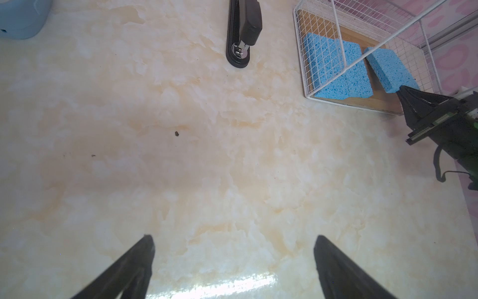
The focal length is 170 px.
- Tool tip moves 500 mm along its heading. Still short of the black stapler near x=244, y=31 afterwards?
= no
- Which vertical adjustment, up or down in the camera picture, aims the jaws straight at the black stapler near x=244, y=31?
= up
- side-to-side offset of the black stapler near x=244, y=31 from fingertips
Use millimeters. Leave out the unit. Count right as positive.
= 20
